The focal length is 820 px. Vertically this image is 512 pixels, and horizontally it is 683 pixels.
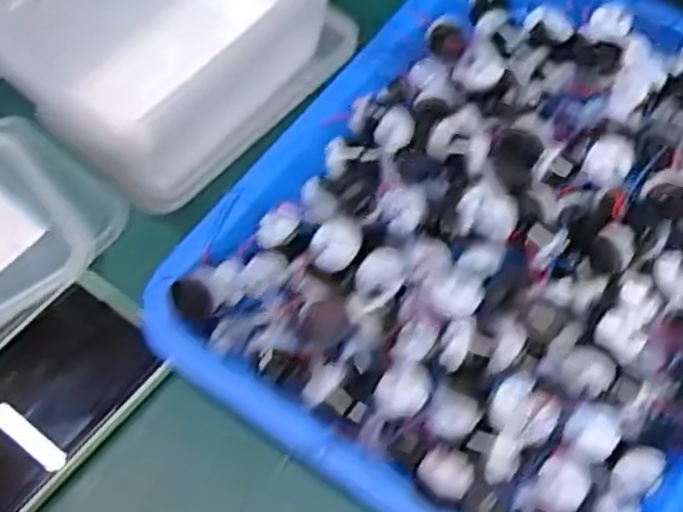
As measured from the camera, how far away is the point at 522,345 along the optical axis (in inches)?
13.76

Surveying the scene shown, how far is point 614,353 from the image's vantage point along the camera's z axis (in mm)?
353

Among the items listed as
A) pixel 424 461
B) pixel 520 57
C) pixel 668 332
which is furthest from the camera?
pixel 520 57

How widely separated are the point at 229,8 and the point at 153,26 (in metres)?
0.056

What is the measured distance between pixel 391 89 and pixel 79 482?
0.845 feet

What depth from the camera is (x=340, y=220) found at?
1.253 feet

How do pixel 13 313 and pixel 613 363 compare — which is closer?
pixel 613 363

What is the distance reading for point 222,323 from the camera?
1.285 ft

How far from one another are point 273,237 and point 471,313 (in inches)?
4.16

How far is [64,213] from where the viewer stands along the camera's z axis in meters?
0.437

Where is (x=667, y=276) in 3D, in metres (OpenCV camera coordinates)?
(0.150, 0.009, 0.379)

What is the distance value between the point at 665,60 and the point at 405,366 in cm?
23.0

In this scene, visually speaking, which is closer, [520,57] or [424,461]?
[424,461]

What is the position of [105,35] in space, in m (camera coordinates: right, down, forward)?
(-0.125, -0.117, 0.439)

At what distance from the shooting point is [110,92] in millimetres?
470

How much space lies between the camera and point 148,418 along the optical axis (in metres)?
0.402

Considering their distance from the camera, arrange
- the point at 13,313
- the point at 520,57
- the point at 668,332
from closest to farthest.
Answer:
the point at 668,332 → the point at 13,313 → the point at 520,57

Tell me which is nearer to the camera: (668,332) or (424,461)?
(424,461)

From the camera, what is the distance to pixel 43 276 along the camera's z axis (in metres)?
0.418

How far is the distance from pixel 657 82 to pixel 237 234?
0.754 ft

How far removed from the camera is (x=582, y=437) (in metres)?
0.340

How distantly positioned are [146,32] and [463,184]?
19.9cm

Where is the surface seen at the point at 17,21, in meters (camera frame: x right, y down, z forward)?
(-0.151, -0.109, 0.385)
